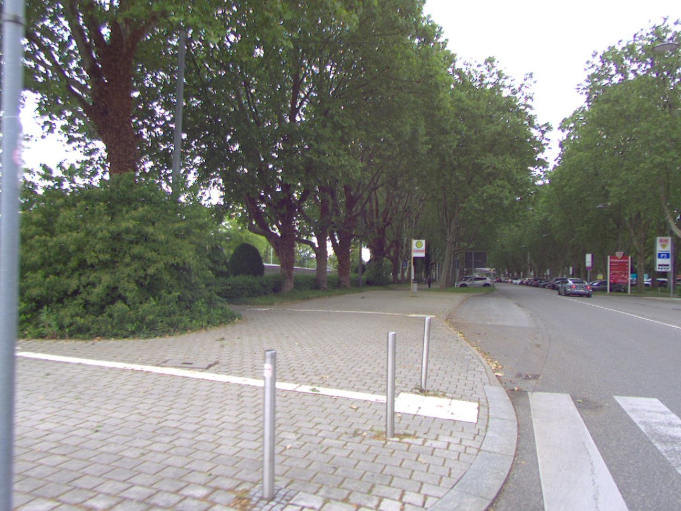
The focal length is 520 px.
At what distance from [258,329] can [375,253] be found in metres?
43.2

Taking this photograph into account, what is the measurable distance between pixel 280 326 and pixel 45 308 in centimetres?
520

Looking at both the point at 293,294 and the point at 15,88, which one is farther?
the point at 293,294

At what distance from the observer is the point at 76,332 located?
961 centimetres

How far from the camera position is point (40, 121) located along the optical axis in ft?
7.22

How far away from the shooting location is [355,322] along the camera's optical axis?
13.7 meters

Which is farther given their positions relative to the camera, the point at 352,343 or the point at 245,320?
the point at 245,320

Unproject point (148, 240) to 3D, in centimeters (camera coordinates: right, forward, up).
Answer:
(-436, 1145, 33)

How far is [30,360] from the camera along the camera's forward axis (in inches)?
285

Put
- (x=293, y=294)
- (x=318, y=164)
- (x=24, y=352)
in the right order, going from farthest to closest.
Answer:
(x=293, y=294) → (x=318, y=164) → (x=24, y=352)

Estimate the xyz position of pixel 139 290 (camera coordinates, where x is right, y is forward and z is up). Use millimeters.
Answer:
(-4434, 11068, -747)

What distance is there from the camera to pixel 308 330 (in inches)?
455

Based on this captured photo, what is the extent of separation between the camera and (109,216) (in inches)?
452

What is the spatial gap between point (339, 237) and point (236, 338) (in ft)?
102

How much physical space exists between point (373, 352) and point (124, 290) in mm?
5359

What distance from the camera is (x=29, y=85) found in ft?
7.10

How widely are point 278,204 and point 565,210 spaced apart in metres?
65.6

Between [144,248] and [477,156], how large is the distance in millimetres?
40088

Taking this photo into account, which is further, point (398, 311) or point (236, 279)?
point (236, 279)

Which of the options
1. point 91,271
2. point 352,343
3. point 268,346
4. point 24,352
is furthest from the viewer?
point 91,271

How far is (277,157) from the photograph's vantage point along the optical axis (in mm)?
21233

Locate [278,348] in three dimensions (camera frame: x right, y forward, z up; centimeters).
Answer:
(-110, 905, -157)

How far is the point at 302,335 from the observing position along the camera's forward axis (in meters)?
10.6
